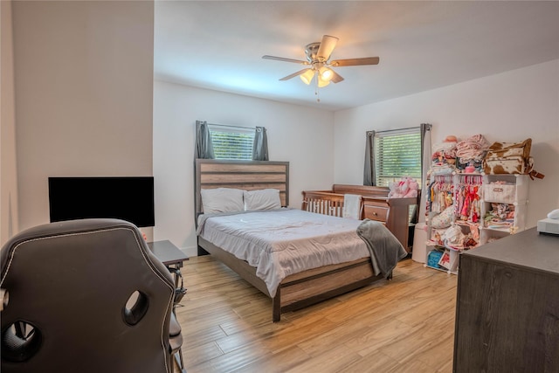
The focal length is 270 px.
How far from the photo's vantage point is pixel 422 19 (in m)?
2.26

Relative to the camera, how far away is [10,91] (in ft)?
5.27

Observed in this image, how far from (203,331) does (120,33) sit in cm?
238

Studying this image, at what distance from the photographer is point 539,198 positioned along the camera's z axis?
3203 millimetres

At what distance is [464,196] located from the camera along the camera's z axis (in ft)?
11.9

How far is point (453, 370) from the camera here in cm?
117

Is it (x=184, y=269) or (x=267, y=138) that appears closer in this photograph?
(x=184, y=269)

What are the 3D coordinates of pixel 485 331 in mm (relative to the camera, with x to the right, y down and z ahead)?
(823, 580, 1092)

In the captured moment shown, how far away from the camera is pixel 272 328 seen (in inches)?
90.7

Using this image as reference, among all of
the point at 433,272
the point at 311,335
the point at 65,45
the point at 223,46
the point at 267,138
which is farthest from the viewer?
the point at 267,138

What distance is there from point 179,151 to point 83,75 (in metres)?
2.31

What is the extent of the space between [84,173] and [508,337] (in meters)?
2.49

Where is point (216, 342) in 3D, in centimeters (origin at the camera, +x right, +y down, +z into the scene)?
(-49, 120, 210)

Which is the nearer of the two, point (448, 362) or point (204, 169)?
point (448, 362)

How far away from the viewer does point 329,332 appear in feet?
7.33

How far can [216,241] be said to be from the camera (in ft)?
11.4

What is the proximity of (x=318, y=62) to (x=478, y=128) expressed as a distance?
256 centimetres

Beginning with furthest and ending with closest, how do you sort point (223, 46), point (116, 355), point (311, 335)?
point (223, 46) → point (311, 335) → point (116, 355)

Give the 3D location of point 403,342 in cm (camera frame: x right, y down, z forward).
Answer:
(96, 120, 210)

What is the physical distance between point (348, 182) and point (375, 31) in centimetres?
346

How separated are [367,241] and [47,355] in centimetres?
278

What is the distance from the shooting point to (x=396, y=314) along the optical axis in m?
2.52

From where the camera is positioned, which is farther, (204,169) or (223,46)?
(204,169)
